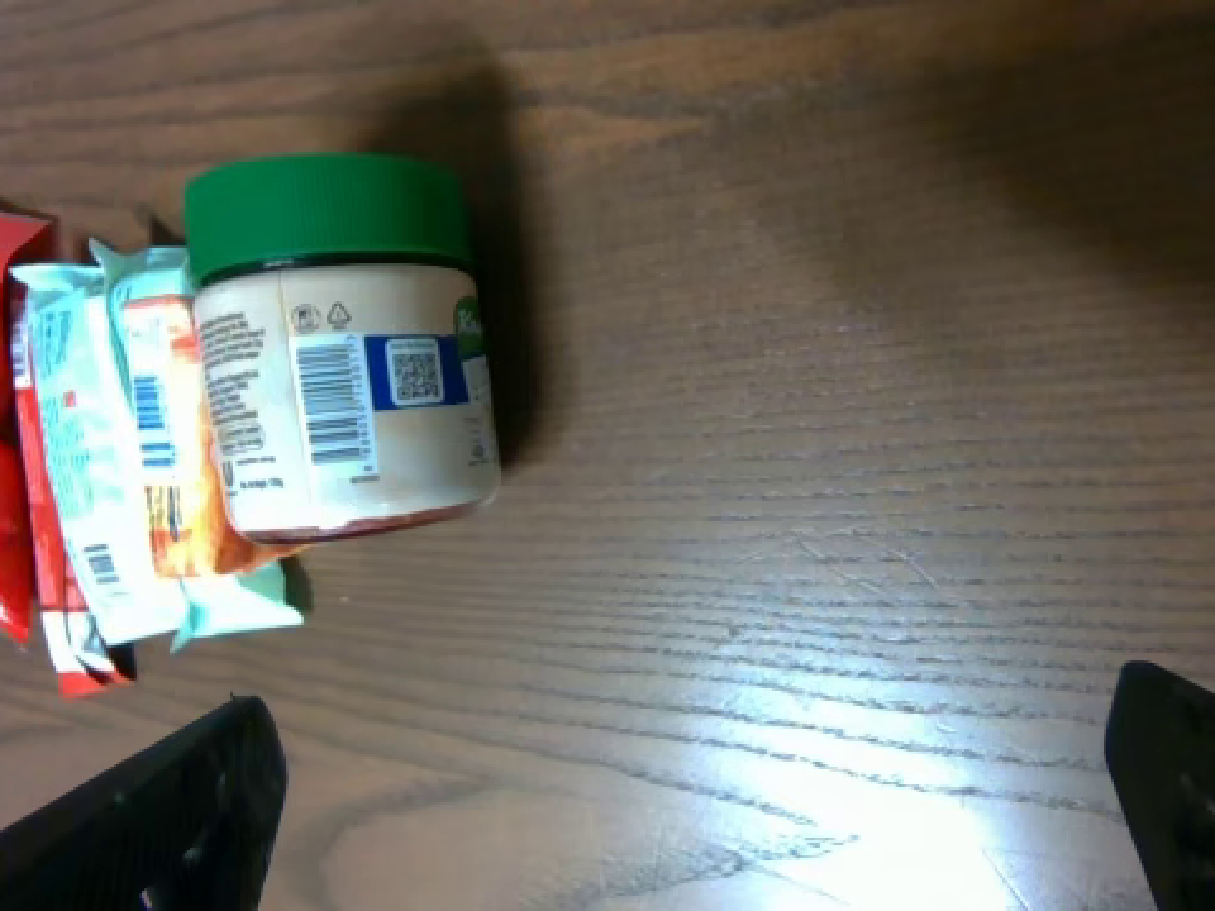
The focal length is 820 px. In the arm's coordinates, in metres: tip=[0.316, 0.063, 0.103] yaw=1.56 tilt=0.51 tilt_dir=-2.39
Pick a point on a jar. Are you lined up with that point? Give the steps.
Jar: at (335, 312)
Where the gripper would land: (846, 564)
Offset right in the picture ≈ -0.102 m
Offset up in the picture ≈ 0.059 m
Picture right, in the arm's axes = (cos(yaw), sin(yaw)) = (cos(1.56), sin(1.56)) = (0.011, 1.000)
Picture up, in the arm's axes = (-sin(yaw), cos(yaw)) = (-1.000, 0.011)
Move = offset right · picture right + offset up · picture up = -0.102 · (0.011, 1.000) + 0.059 · (-1.000, 0.011) = (-0.060, -0.101) m
New position = tip + move = (0.316, 0.063) + (-0.060, -0.101) = (0.256, -0.038) m
Length of the move = √((-0.060)² + (-0.101)²) = 0.117 m
Lined up (within 0.02 m)? 0.117 ≥ 0.02, so no
